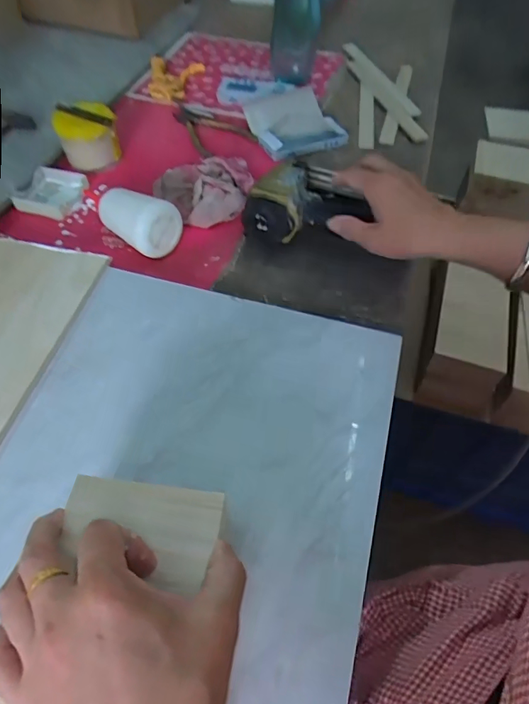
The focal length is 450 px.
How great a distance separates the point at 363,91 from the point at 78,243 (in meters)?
0.591

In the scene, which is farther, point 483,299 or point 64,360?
point 483,299

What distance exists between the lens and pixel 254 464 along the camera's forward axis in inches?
14.63

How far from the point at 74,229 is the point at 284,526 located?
44.9 centimetres

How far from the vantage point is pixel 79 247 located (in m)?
0.554

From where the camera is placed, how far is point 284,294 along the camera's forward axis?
50.6 centimetres

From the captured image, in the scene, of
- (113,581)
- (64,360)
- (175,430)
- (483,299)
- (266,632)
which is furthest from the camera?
(483,299)

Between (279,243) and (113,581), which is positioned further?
(279,243)

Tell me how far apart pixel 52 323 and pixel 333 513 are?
32.6 cm

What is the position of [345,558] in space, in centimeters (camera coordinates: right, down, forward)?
(6.0, 15.3, 33.1)

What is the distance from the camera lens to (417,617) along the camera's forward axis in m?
0.361

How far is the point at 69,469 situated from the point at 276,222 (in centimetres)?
32.9

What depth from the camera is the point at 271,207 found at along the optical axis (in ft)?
1.621

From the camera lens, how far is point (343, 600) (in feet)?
1.034

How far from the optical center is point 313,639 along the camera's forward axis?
302mm

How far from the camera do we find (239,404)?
0.405 metres

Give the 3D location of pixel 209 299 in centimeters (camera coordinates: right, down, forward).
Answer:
(-5.8, -5.6, 47.4)

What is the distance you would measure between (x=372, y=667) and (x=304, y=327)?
0.970ft

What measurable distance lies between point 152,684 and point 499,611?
9.63 inches

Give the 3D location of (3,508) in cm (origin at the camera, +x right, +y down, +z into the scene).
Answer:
(-20.1, 12.1, 34.3)

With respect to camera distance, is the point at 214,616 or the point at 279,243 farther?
the point at 279,243

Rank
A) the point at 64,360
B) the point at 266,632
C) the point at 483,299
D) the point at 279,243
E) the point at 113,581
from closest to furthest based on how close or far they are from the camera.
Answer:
1. the point at 113,581
2. the point at 266,632
3. the point at 64,360
4. the point at 279,243
5. the point at 483,299

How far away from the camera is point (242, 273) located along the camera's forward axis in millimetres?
521
